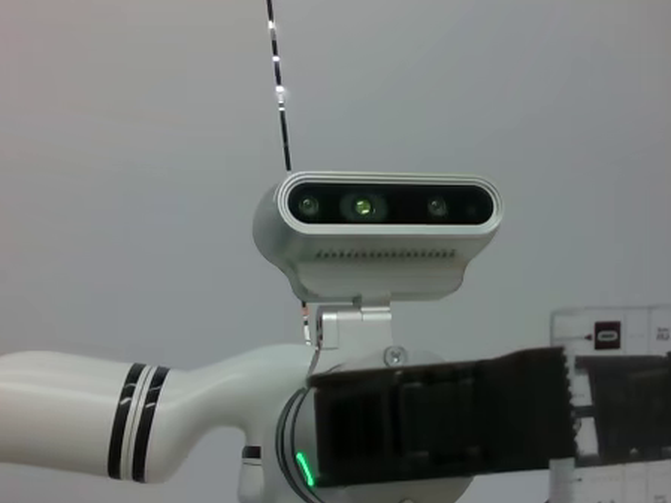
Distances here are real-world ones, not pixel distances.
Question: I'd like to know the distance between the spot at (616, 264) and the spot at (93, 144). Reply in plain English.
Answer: My estimate is 50.0 centimeters.

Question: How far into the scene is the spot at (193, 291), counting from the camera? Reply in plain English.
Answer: Roughly 83.6 centimeters.

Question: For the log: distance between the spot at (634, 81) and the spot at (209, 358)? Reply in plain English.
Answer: I get 48.0 centimeters.

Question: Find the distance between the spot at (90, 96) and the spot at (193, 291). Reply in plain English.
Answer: Just about 19.6 centimeters.

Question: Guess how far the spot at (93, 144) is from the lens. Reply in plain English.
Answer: 82.9 centimeters.

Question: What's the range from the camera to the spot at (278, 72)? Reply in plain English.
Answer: 84.4 centimeters from the camera.

